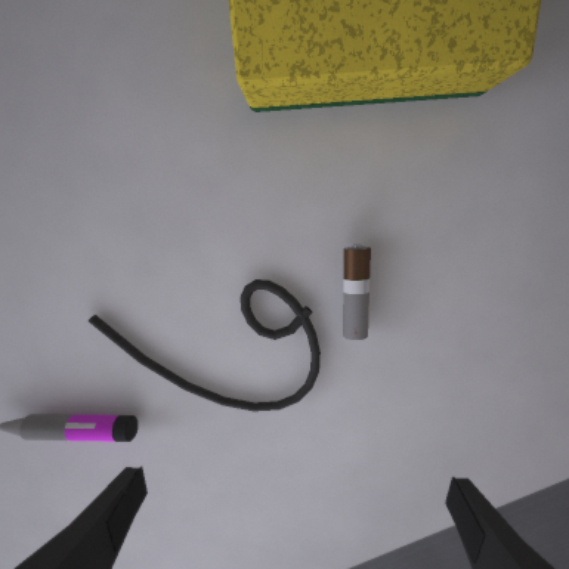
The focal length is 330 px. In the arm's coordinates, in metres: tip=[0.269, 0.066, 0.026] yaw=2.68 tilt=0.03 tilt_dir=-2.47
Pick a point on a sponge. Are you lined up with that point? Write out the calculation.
Sponge: pixel (380, 8)
Going straight down, the gripper lands at: (297, 366)
Gap right in the image ≈ 0.026 m
Gap up in the image ≈ 0.159 m
Image right, in the arm's axes = (cos(yaw), sin(yaw)) = (cos(2.68), sin(2.68)) = (-0.895, 0.445)
Image up, in the arm's axes = (-sin(yaw), cos(yaw)) = (-0.445, -0.895)
Move = gap right · image right + gap up · image up = 0.026 · (-0.895, 0.445) + 0.159 · (-0.445, -0.895) = (-0.094, -0.131) m
Target = tip + move = (0.269, 0.066) + (-0.094, -0.131) = (0.175, -0.065) m
Distance to move = √((-0.094)² + (-0.131)²) = 0.161 m
Lined up (within 0.02 m)? 0.161 ≥ 0.02, so no
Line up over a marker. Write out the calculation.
Marker: pixel (73, 427)
Going straight down, the gripper lands at: (297, 366)
Gap right in the image ≈ -0.138 m
Gap up in the image ≈ -0.039 m
Image right, in the arm's axes = (cos(yaw), sin(yaw)) = (cos(2.68), sin(2.68)) = (-0.895, 0.445)
Image up, in the arm's axes = (-sin(yaw), cos(yaw)) = (-0.445, -0.895)
Move = gap right · image right + gap up · image up = -0.138 · (-0.895, 0.445) + (-0.039) · (-0.445, -0.895) = (0.141, -0.027) m
Target = tip + move = (0.269, 0.066) + (0.141, -0.027) = (0.410, 0.039) m
Distance to move = √(0.141² + (-0.027)²) = 0.144 m
Lined up before the move (within 0.02 m)? 0.144 ≥ 0.02, so no
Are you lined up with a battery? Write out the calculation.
Battery: pixel (356, 291)
Going straight down, the gripper lands at: (297, 366)
Gap right in the image ≈ 0.030 m
Gap up in the image ≈ 0.052 m
Image right, in the arm's axes = (cos(yaw), sin(yaw)) = (cos(2.68), sin(2.68)) = (-0.895, 0.445)
Image up, in the arm's axes = (-sin(yaw), cos(yaw)) = (-0.445, -0.895)
Move = gap right · image right + gap up · image up = 0.030 · (-0.895, 0.445) + 0.052 · (-0.445, -0.895) = (-0.050, -0.033) m
Target = tip + move = (0.269, 0.066) + (-0.050, -0.033) = (0.219, 0.033) m
Distance to move = √((-0.050)² + (-0.033)²) = 0.060 m
Lined up (within 0.02 m)? 0.060 ≥ 0.02, so no
